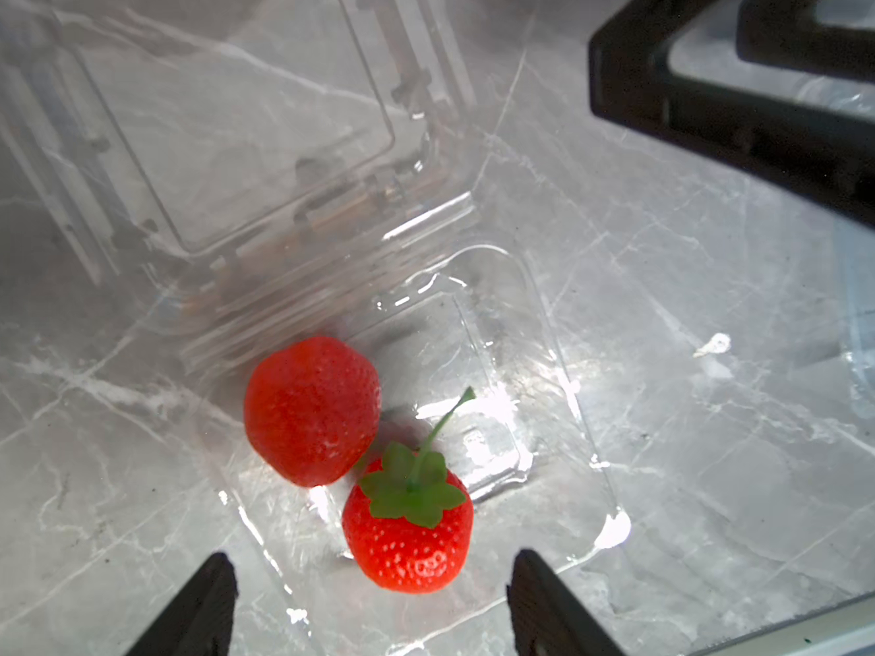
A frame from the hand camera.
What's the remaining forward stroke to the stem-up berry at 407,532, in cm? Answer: 2.3
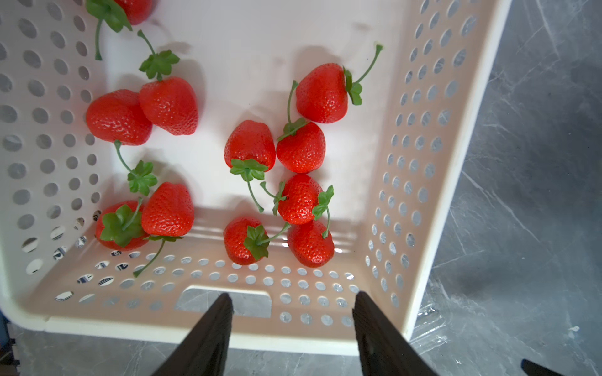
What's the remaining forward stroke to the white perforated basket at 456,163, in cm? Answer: 5.2
